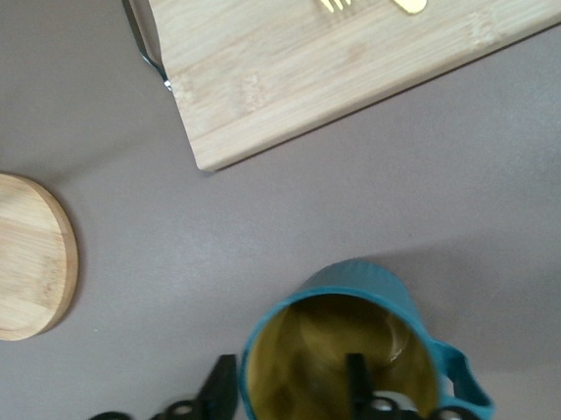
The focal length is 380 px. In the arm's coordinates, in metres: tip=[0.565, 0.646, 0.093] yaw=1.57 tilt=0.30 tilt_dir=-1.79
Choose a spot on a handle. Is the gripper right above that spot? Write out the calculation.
Handle: at (482, 401)
Spot straight below the gripper: (333, 322)
Offset right in the picture ≈ 0.080 m
Offset up in the picture ≈ -0.012 m
Picture right, in the arm's axes = (cos(yaw), sin(yaw)) = (cos(1.57), sin(1.57)) = (0.001, 1.000)
Picture up, in the arm's axes = (-sin(yaw), cos(yaw)) = (-1.000, 0.001)
Move = offset right · picture right + offset up · picture up = 0.080 · (0.001, 1.000) + (-0.012) · (-1.000, 0.001) = (0.012, 0.080) m
New position = tip + move = (0.565, 0.646) + (0.012, 0.080) = (0.577, 0.726) m
Length of the move = √(0.012² + 0.080²) = 0.081 m
Lined up (within 0.02 m)? 0.081 ≥ 0.02, so no
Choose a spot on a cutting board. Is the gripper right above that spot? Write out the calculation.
Cutting board: at (37, 245)
Spot straight below the gripper: (333, 322)
Offset right in the picture ≈ -0.251 m
Offset up in the picture ≈ 0.046 m
Picture right, in the arm's axes = (cos(yaw), sin(yaw)) = (cos(1.57), sin(1.57)) = (0.001, 1.000)
Picture up, in the arm's axes = (-sin(yaw), cos(yaw)) = (-1.000, 0.001)
Move = offset right · picture right + offset up · picture up = -0.251 · (0.001, 1.000) + 0.046 · (-1.000, 0.001) = (-0.046, -0.251) m
New position = tip + move = (0.565, 0.646) + (-0.046, -0.251) = (0.519, 0.395) m
Length of the move = √((-0.046)² + (-0.251)²) = 0.255 m
Lined up (within 0.02 m)? 0.255 ≥ 0.02, so no
